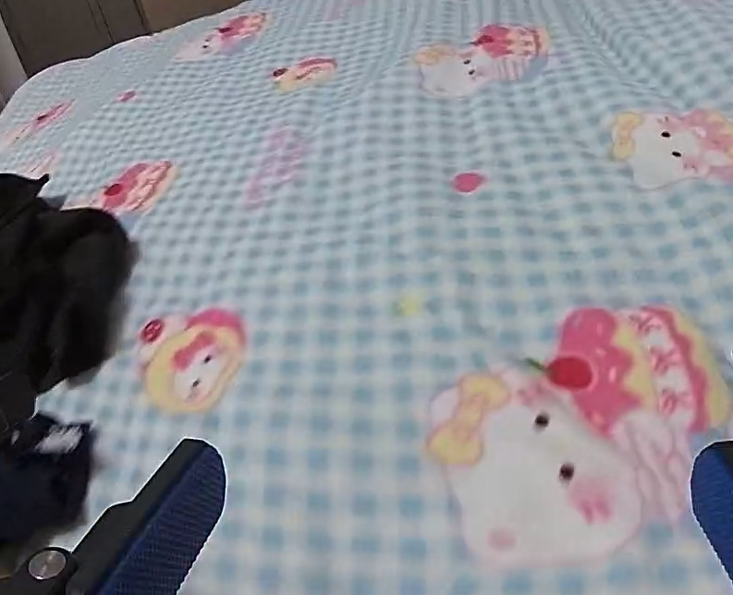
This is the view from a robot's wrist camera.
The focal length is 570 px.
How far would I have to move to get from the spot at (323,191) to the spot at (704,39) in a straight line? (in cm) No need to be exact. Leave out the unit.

50

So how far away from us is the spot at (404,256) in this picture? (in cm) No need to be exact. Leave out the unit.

51

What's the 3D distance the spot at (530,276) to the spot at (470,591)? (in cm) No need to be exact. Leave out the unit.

26

